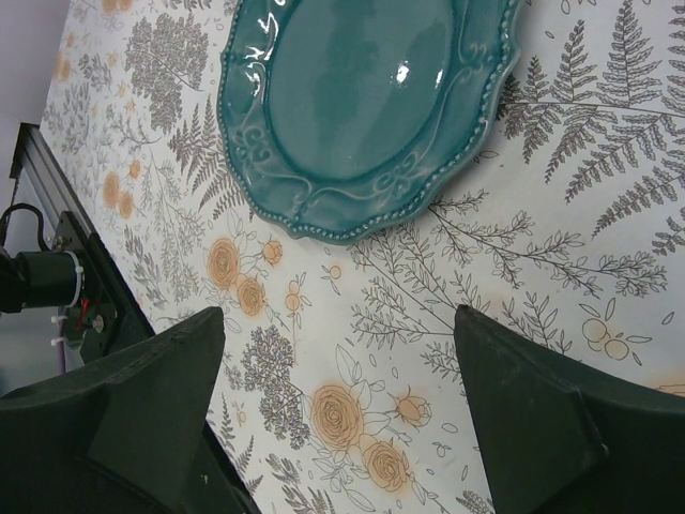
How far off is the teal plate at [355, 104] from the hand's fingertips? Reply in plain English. The distance from the fingertips to the teal plate is 14.3 cm.
